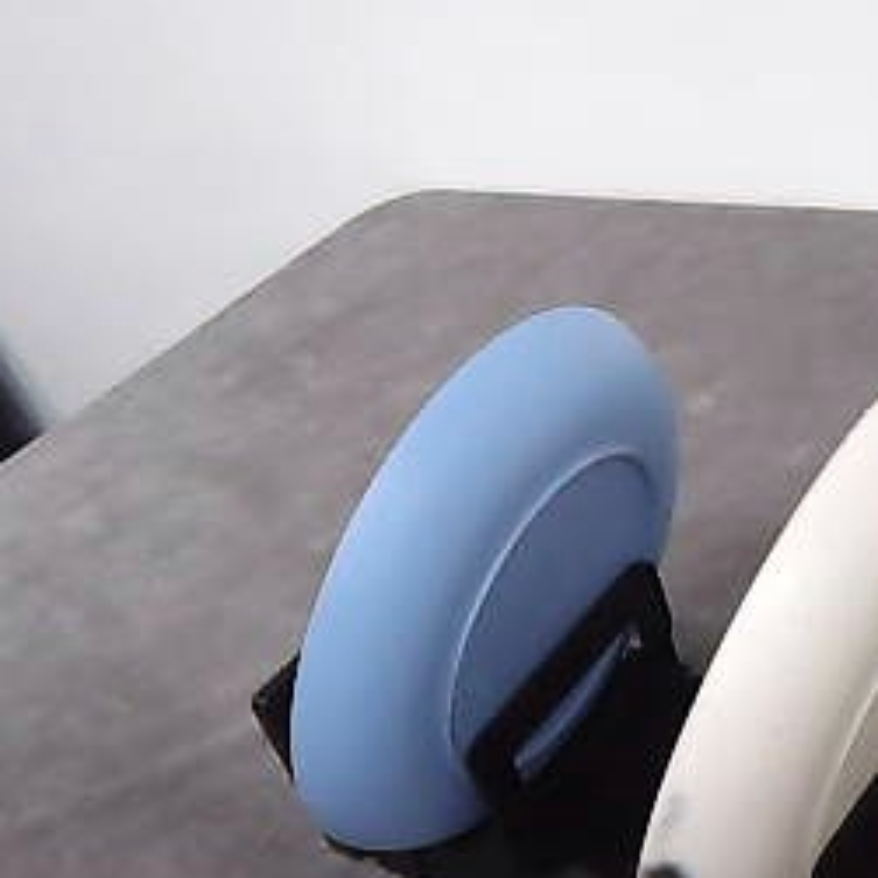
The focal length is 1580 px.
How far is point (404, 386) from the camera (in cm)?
90.3
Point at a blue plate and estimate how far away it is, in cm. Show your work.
Location: (522, 494)
Opposite edges: (312, 811), (635, 341)
Apparent span = √((635 - 312)² + (811 - 341)²) = 570 px
Actual span ≈ 18.3 cm
Distance = focal length · actual span / apparent span = 1580 · 18.3 / 570 = 50.7 cm
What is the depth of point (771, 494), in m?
0.71
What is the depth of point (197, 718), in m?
0.70
